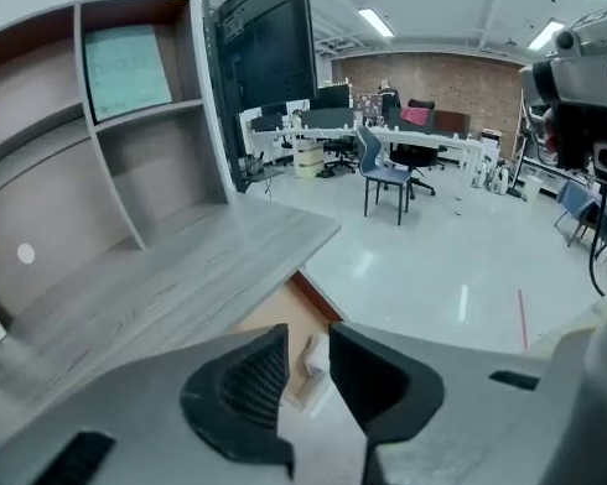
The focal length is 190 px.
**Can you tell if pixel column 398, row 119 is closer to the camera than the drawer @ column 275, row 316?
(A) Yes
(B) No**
(B)

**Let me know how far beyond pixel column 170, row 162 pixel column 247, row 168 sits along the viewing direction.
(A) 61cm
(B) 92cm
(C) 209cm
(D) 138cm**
(A)

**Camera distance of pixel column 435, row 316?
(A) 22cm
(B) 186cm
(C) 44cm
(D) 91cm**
(D)

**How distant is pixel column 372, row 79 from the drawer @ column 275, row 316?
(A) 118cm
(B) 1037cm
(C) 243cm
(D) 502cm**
(D)

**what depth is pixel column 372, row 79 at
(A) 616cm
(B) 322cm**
(B)

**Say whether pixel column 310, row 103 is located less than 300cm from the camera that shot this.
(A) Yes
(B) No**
(A)

